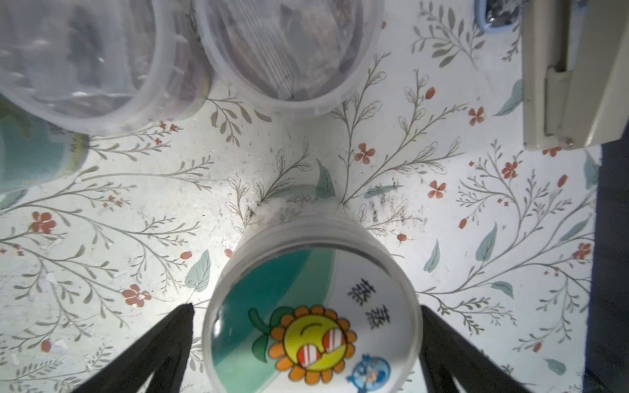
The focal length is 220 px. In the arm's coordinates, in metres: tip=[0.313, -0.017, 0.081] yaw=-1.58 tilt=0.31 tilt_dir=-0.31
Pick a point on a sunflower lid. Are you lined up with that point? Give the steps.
Sunflower lid: pixel (314, 326)
Going straight down, the gripper lands at: (307, 319)
Gap right in the picture ≈ 0.001 m
Gap up in the picture ≈ 0.011 m (as if seen from straight overhead; perspective puts the point's pixel below the landing spot)
Picture right, in the arm's axes = (cos(yaw), sin(yaw)) = (cos(-1.58), sin(-1.58)) = (-0.009, -1.000)
Picture up, in the arm's axes = (-sin(yaw), cos(yaw)) = (1.000, -0.009)
Move = gap right · picture right + gap up · picture up = 0.001 · (-0.009, -1.000) + 0.011 · (1.000, -0.009) = (0.011, -0.001) m
New position = tip + move = (0.313, -0.017) + (0.011, -0.001) = (0.324, -0.018) m
Length of the move = √(0.011² + (-0.001)²) = 0.011 m
Lined up (within 0.02 m)? 0.011 < 0.02, so yes
